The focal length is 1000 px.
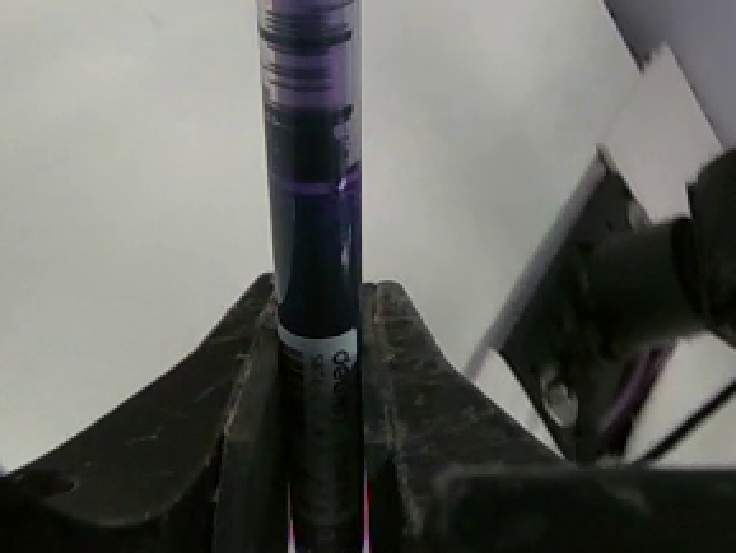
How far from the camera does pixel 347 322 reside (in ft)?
0.37

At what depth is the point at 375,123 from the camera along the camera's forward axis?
442mm

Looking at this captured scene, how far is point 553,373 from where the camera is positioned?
49.2 centimetres

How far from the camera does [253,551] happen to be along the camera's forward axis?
0.314ft

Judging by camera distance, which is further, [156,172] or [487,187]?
[487,187]

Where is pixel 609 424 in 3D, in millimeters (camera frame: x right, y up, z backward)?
(124, -75, -521)

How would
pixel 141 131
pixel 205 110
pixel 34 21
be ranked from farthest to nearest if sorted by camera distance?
1. pixel 205 110
2. pixel 141 131
3. pixel 34 21

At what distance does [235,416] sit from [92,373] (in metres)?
0.22

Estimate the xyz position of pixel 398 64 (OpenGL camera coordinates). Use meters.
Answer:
(0.014, 0.101, -0.468)

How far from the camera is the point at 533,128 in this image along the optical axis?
21.86 inches

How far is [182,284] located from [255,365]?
0.766ft

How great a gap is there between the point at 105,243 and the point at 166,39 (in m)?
0.09

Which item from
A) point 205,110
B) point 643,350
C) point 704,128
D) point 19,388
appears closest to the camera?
point 19,388

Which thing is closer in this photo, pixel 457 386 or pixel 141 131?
pixel 457 386

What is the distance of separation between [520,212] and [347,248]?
0.42 meters

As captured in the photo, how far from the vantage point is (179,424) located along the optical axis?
90mm

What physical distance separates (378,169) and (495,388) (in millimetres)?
111

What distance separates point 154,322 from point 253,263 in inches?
2.08

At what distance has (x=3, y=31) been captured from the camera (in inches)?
11.96

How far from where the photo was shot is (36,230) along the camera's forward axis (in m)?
0.30

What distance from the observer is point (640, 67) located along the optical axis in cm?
75.3

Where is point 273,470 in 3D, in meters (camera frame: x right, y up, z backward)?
(-0.011, -0.021, -0.114)

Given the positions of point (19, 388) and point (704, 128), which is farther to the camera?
point (704, 128)
